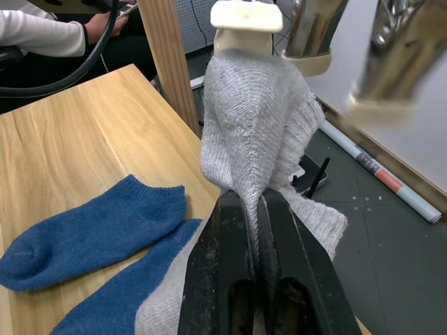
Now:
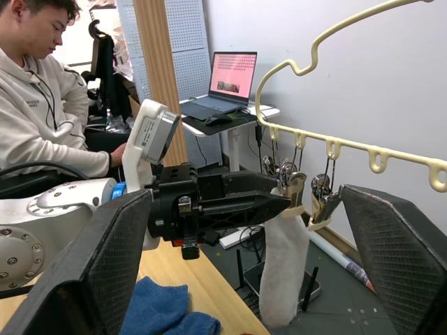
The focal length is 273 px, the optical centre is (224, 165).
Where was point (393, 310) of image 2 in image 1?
on the gripper
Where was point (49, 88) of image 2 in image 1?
out of view
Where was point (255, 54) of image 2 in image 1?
out of view
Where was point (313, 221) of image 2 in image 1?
moved
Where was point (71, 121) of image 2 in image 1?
out of view
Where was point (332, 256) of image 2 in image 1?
[343, 146]
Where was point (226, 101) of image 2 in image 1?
out of view
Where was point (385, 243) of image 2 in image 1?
on the gripper
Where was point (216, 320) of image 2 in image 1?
hidden
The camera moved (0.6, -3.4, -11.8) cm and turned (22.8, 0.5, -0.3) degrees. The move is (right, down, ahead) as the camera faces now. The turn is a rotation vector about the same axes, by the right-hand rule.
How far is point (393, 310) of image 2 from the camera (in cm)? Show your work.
Match in image 1: it moves with the camera, so can't triangulate
Depth: about 7.5 cm
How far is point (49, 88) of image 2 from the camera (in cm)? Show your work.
Match in image 1: out of view, so can't triangulate
Depth: about 100.8 cm
